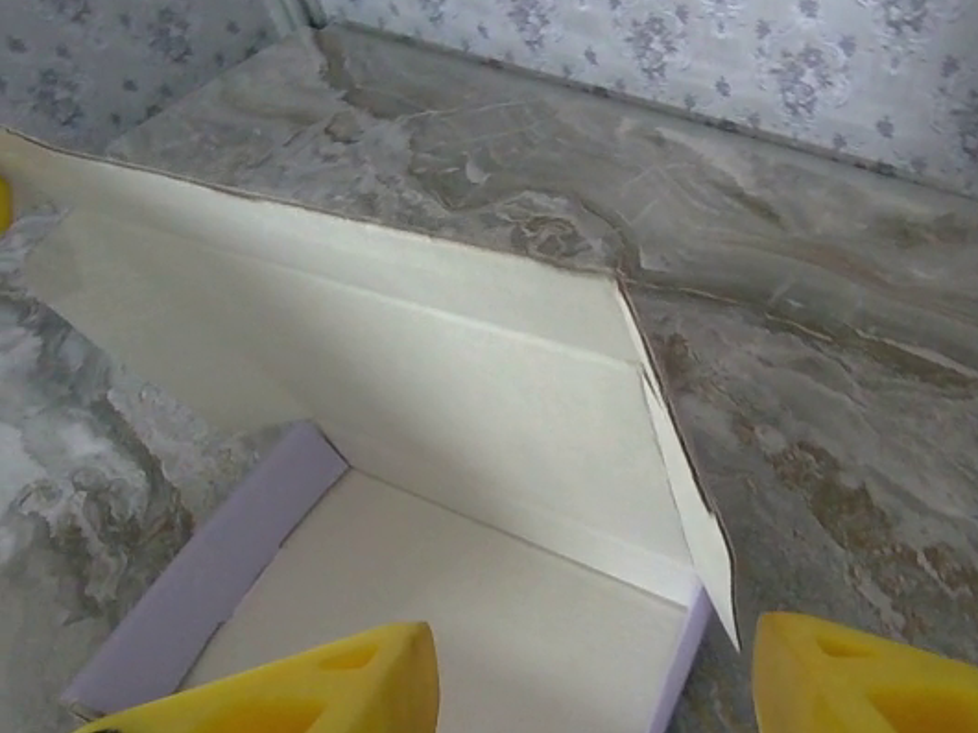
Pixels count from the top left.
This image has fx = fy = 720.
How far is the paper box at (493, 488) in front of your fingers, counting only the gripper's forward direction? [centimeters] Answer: 16.2
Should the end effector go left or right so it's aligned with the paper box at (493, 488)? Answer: left
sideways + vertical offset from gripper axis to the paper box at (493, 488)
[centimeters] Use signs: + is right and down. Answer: [-3.6, 8.3]
